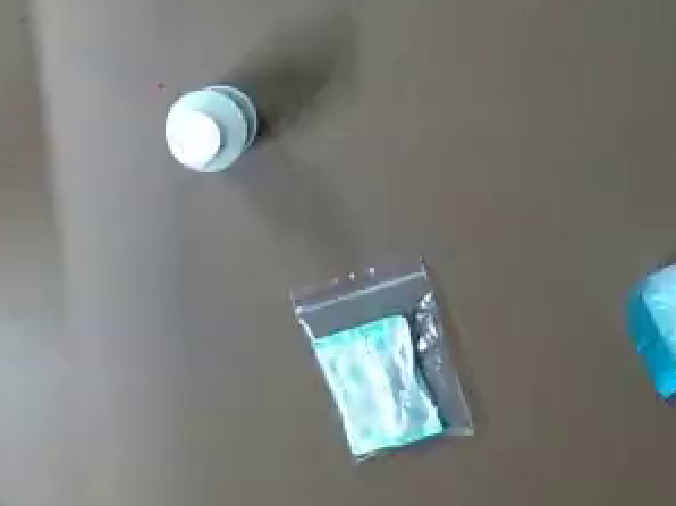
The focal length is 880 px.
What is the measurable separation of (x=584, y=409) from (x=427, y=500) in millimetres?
125

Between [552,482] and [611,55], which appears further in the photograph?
[552,482]

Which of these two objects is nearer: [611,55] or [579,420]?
[611,55]

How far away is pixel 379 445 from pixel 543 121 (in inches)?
9.40

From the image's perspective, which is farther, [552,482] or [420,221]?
[552,482]

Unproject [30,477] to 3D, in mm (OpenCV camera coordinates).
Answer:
(-223, 163, 618)

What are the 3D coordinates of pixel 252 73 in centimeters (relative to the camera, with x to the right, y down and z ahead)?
(-5.3, -11.0, 54.9)

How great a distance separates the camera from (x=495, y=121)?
1.808 feet

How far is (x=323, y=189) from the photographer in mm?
564

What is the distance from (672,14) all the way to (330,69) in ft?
0.67

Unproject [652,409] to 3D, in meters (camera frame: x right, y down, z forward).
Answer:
(0.210, 0.105, 0.592)

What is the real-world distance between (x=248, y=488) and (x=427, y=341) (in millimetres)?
167

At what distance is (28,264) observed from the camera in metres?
0.58

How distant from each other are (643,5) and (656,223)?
13.2 centimetres

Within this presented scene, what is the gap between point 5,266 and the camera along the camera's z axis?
22.90 inches

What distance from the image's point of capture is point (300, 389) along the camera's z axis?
23.45 inches

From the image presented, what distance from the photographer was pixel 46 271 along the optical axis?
1.909ft

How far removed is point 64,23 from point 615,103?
13.45 inches

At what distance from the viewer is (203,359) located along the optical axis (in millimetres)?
593

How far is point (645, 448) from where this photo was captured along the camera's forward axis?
598 millimetres

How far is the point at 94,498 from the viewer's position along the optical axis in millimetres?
620
